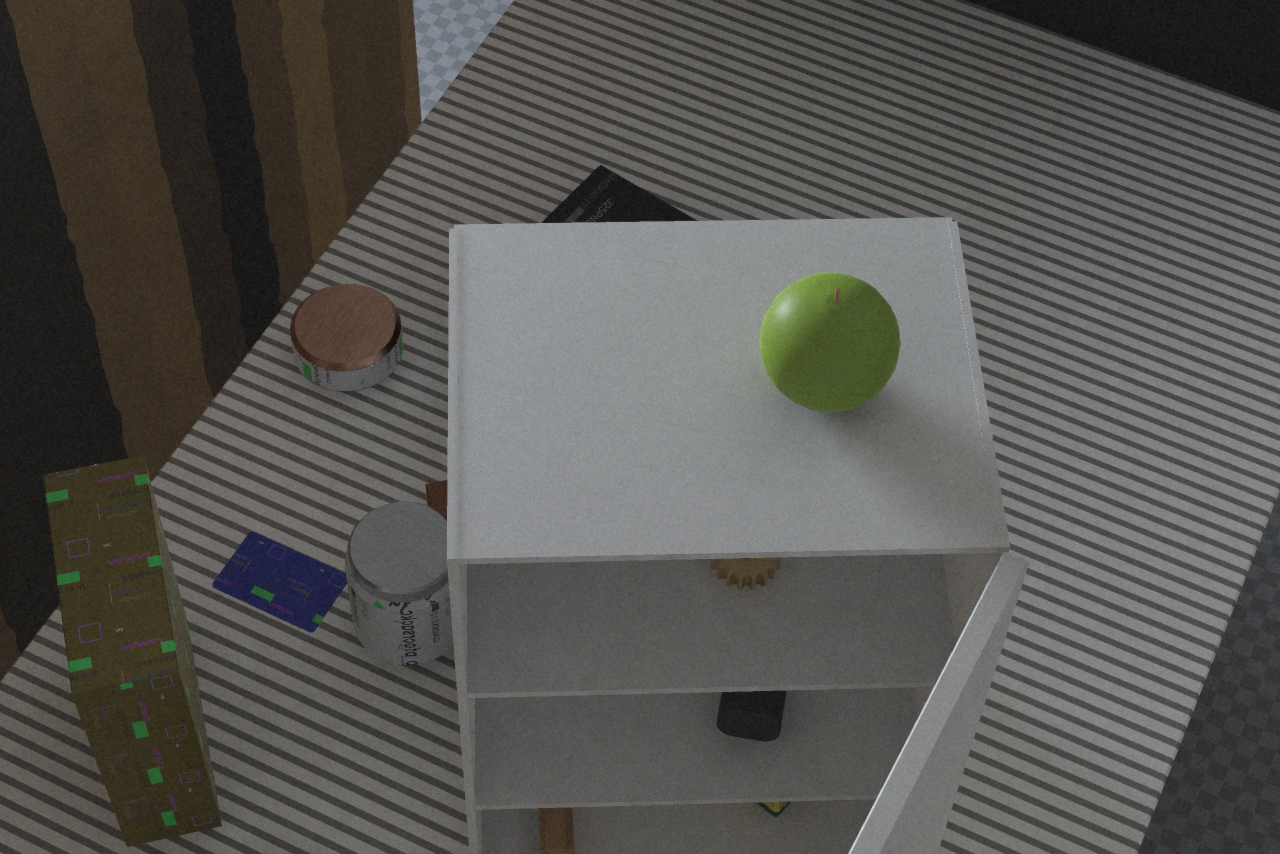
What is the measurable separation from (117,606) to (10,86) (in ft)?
1.800

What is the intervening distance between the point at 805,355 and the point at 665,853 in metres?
0.487

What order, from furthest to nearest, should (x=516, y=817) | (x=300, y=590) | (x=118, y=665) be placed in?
(x=300, y=590) > (x=516, y=817) > (x=118, y=665)

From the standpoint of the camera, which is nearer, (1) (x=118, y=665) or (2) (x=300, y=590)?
(1) (x=118, y=665)

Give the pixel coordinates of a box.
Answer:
(130, 650)

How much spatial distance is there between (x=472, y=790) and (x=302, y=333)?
19.43 inches

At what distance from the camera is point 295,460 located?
1708 mm

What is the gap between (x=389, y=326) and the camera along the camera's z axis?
1.740 m

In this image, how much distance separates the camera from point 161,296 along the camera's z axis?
212.1 cm

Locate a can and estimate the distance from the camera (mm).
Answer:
(346, 337), 1733 mm

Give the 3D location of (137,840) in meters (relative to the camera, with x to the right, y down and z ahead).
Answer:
(-0.336, 0.277, 1.517)

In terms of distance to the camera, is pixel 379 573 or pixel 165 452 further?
pixel 165 452

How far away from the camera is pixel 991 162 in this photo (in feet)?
6.245

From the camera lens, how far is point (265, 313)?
2353 millimetres

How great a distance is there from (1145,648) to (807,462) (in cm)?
53.6

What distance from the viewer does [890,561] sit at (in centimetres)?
132.9

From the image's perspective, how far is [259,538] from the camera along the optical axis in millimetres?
1666

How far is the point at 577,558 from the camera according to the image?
3.806 feet

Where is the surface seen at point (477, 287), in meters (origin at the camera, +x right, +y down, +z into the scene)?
(-0.090, -0.077, 1.258)
